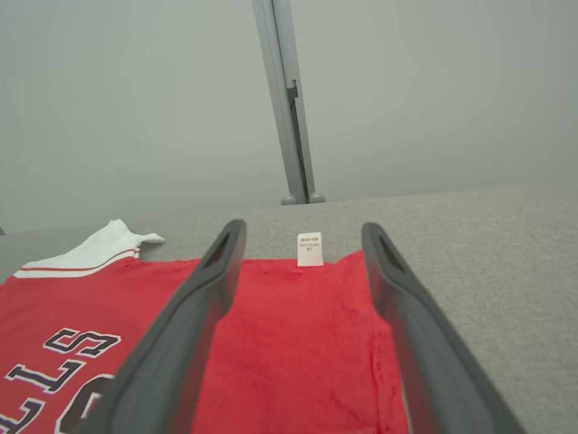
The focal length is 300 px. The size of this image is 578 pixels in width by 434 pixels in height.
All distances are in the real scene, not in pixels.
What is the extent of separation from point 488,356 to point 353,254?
125 mm

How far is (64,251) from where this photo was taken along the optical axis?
1.351 ft

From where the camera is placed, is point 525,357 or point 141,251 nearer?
point 525,357

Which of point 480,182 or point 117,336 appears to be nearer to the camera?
point 117,336

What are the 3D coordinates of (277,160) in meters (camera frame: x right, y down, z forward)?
(-0.027, -0.131, 0.680)

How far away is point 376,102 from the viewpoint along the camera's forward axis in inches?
22.81

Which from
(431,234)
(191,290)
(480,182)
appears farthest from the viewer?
(480,182)

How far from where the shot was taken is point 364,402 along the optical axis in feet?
0.53

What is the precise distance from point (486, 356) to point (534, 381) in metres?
0.03

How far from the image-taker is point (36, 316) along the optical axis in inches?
11.23

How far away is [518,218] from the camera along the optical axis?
0.985 ft

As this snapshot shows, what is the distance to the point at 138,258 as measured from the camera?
34.9cm

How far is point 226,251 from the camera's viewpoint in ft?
0.30

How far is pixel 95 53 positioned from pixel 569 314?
849mm

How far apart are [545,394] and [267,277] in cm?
21.0

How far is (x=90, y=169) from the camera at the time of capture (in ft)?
2.54

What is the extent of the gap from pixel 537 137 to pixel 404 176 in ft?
0.89

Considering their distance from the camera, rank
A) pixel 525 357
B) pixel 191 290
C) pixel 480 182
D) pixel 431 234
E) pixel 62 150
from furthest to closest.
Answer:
pixel 62 150 > pixel 480 182 > pixel 431 234 > pixel 525 357 > pixel 191 290

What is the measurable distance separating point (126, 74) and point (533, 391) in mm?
794

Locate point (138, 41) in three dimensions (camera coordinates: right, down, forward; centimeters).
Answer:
(-30.3, -35.3, 59.6)

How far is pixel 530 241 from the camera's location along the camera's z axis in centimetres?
26.4

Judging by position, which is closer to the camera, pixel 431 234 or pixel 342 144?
pixel 431 234

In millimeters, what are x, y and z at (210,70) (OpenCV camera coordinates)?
(-160, -299, 602)
